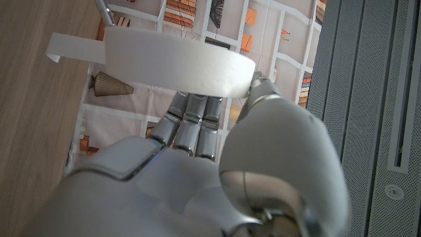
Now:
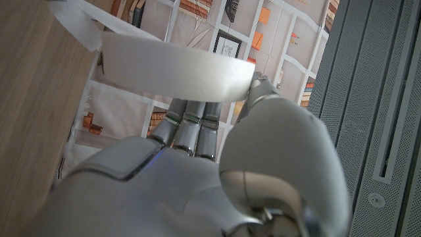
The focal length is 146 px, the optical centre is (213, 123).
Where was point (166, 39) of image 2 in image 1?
hidden
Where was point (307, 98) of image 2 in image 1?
[305, 94]
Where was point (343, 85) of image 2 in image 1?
[346, 74]
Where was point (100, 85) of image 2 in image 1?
[94, 107]
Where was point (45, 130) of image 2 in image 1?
[40, 159]
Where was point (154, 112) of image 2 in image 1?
[148, 128]
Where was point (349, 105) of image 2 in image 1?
[354, 94]
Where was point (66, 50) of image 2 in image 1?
[53, 79]
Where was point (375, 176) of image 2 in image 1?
[390, 166]
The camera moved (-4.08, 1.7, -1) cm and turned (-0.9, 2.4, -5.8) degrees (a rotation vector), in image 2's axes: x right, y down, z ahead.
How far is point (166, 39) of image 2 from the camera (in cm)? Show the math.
Same point in image 1: hidden, so can't triangulate
Estimated depth: about 50.9 cm
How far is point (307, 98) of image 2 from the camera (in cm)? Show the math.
Same point in image 1: (305, 94)
Lens distortion: small
Corrected for the turn = (305, 94) rotated by (0.9, -2.4, 5.8) degrees = (299, 101)
Disparity in x = 299 - 307 = -8 px, too small to triangulate
Estimated depth: about 67.7 cm
